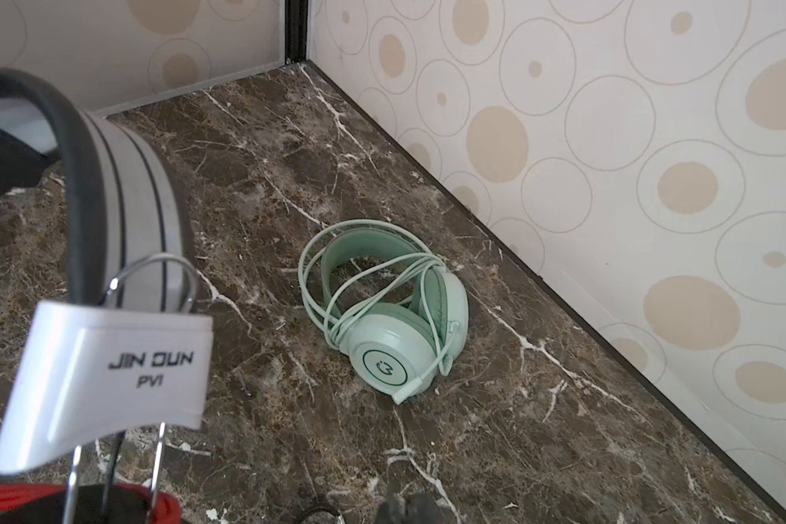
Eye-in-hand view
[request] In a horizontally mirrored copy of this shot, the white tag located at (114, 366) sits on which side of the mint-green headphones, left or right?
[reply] right
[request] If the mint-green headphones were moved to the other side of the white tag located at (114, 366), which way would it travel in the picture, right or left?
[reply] left
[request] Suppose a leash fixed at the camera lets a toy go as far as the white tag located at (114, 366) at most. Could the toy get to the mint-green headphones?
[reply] no
